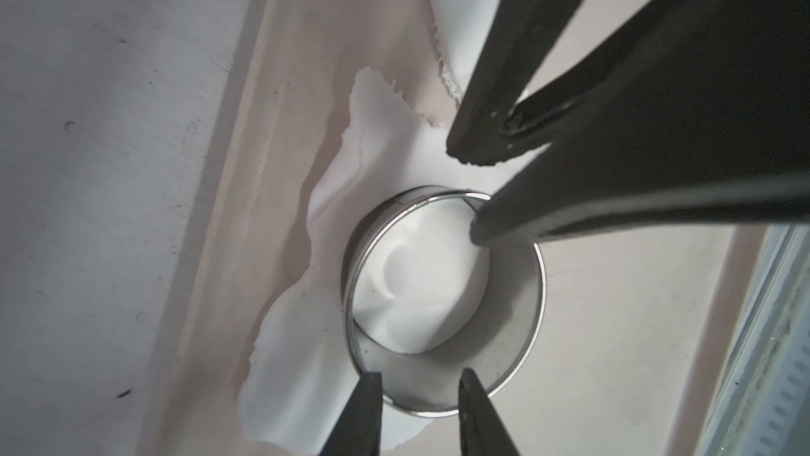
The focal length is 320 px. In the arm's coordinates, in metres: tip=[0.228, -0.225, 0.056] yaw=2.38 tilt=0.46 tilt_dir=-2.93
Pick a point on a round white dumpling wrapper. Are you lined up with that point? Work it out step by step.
Round white dumpling wrapper: pixel (417, 285)
Going straight down, the gripper lands at: (364, 311)
Gap right in the picture ≈ 0.022 m
Gap up in the picture ≈ 0.007 m
Picture right, in the arm's axes = (cos(yaw), sin(yaw)) = (cos(2.38), sin(2.38)) = (-0.724, 0.690)
Picture up, in the arm's axes = (-sin(yaw), cos(yaw)) = (-0.690, -0.724)
Move = gap right × picture right + gap up × picture up = 0.022 × (-0.724, 0.690) + 0.007 × (-0.690, -0.724) = (-0.021, 0.010) m
New position = tip + move = (0.228, -0.225) + (-0.021, 0.010) = (0.207, -0.215) m
Distance to move = √((-0.021)² + 0.010²) = 0.023 m
Lined up (within 0.02 m)? 0.023 ≥ 0.02, so no
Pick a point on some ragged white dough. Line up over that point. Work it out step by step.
Ragged white dough: pixel (310, 335)
Going straight down, the gripper lands at: (364, 311)
Gap right in the picture ≈ -0.021 m
Gap up in the picture ≈ -0.009 m
Picture right, in the arm's axes = (cos(yaw), sin(yaw)) = (cos(2.38), sin(2.38)) = (-0.724, 0.690)
Picture up, in the arm's axes = (-sin(yaw), cos(yaw)) = (-0.690, -0.724)
Move = gap right × picture right + gap up × picture up = -0.021 × (-0.724, 0.690) + (-0.009) × (-0.690, -0.724) = (0.021, -0.008) m
New position = tip + move = (0.228, -0.225) + (0.021, -0.008) = (0.249, -0.233) m
Distance to move = √(0.021² + (-0.008)²) = 0.022 m
Lined up before moving (within 0.02 m)? 0.022 ≥ 0.02, so no
